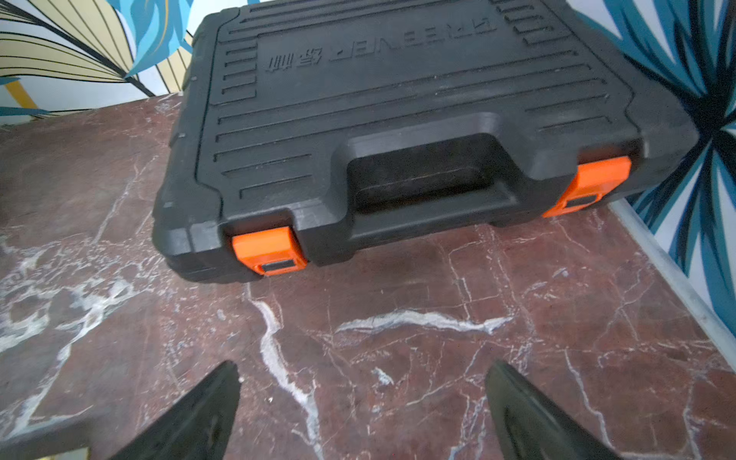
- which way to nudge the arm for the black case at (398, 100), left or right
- right
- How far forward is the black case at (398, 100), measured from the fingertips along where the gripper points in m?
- 0.151 meters
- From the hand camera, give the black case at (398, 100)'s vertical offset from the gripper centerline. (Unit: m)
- up by 0.080 meters
